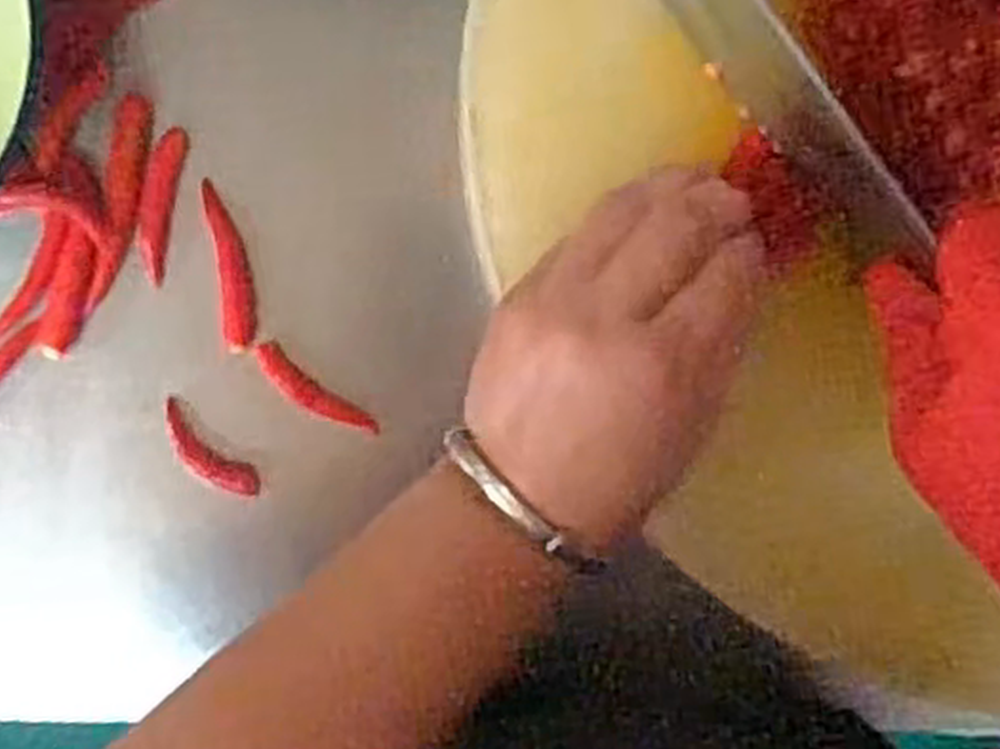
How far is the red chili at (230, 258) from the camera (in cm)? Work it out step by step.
Endpoints: (211, 182), (239, 353)
Actual size: about 6.7 cm
Apparent size = sqrt((239 - 211)^2 + (353 - 182)^2) = 173 px
Focal length: about 1200 px
Distance = focal length * actual size / apparent size = 1200 * 6.7 / 173 = 46.5 cm
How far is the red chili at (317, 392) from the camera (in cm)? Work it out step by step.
Endpoints: (257, 343), (376, 435)
Actual size: about 5.8 cm
Apparent size = sqrt((376 - 257)^2 + (435 - 343)^2) = 150 px
Distance = focal length * actual size / apparent size = 1200 * 5.8 / 150 = 46.4 cm
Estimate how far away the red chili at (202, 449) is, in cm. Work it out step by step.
Endpoints: (163, 409), (260, 494)
Actual size: about 5.0 cm
Apparent size = sqrt((260 - 163)^2 + (494 - 409)^2) = 129 px
Distance = focal length * actual size / apparent size = 1200 * 5.0 / 129 = 46.5 cm
